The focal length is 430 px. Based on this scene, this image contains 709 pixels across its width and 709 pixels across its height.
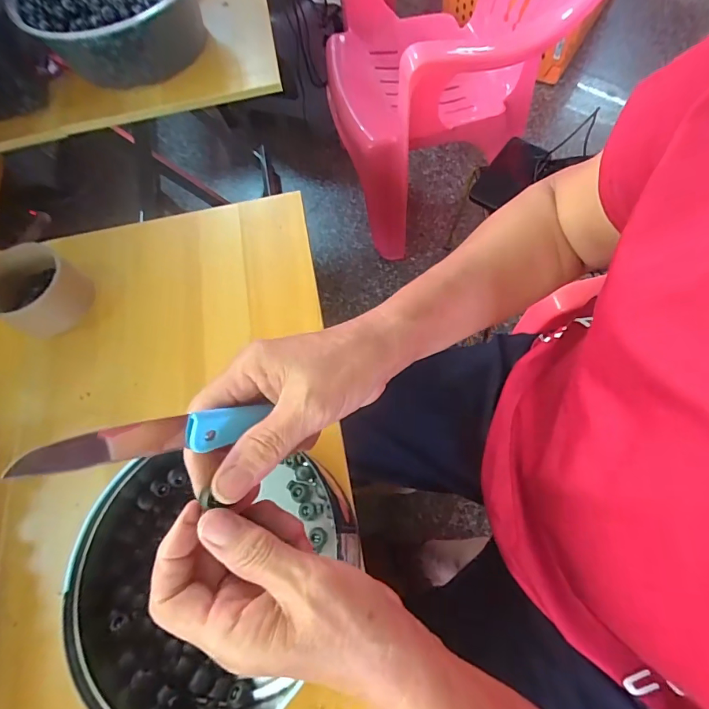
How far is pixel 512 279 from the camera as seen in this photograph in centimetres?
34.2

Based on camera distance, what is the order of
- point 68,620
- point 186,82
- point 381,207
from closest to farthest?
point 68,620 → point 186,82 → point 381,207

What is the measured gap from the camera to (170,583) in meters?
0.21

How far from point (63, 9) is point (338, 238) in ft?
2.17

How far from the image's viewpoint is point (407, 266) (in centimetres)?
106.6

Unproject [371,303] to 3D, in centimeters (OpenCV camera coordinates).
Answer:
(4.5, -12.2, 103.5)

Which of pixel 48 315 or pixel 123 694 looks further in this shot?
pixel 48 315

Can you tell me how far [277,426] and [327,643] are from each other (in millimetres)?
103

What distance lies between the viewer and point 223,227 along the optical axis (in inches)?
19.48

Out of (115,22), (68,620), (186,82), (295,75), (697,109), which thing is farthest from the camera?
(295,75)

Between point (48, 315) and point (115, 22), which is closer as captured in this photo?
point (48, 315)

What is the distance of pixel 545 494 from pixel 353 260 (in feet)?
2.80

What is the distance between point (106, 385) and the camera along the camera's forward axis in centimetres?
44.0

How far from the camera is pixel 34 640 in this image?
366 millimetres

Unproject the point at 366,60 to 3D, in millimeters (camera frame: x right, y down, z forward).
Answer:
(30, -645, 935)

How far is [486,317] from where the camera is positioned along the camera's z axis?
337 mm

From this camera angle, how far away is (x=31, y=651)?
1.192 feet

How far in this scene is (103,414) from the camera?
432 millimetres

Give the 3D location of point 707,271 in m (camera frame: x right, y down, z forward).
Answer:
(0.151, -0.036, 0.174)

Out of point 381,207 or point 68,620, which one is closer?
point 68,620

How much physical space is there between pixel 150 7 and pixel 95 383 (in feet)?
1.49

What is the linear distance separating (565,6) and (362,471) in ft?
2.42

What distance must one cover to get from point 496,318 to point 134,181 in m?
1.16
